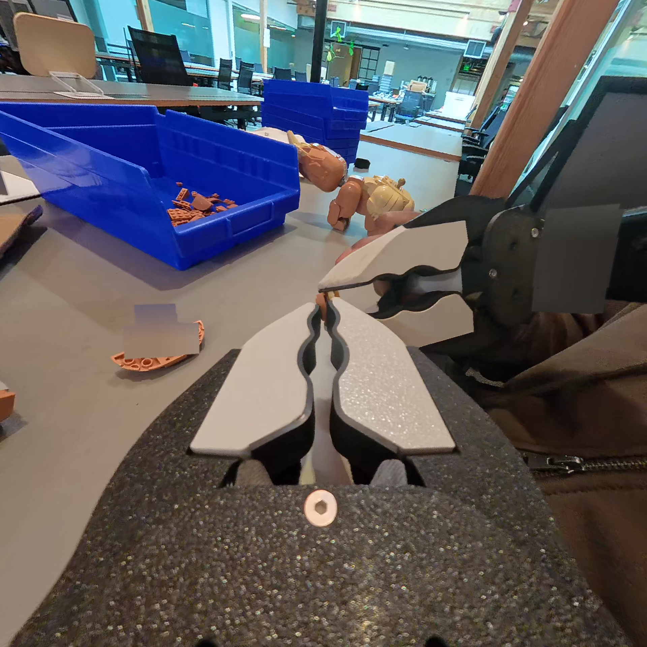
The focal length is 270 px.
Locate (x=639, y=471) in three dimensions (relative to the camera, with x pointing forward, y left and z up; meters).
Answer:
(0.125, -0.145, -0.068)

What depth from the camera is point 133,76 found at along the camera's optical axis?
14.457ft

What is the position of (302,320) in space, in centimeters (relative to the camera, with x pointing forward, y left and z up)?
(11.0, 0.9, 0.1)

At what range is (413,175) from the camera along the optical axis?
3.539 feet

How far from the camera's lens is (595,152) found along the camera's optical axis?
61.8 centimetres

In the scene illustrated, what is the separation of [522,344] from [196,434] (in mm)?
277

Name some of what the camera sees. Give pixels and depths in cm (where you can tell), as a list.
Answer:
- brown jacket sleeve [577,420]: 16.3 cm
- open blue bin [196,196]
- grey table [87,420]: 16.7 cm

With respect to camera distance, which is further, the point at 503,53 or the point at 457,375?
the point at 503,53

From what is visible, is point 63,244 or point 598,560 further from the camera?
point 63,244

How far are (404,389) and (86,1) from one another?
870.0 cm

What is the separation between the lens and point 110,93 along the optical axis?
155.2 cm

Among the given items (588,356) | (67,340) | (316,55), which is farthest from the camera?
(316,55)

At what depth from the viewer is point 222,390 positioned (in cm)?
7.9

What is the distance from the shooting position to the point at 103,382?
187 mm

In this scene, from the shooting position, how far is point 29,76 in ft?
4.85

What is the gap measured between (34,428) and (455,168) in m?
1.65

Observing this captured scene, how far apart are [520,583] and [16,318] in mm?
328

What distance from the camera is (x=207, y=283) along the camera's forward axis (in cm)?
28.3
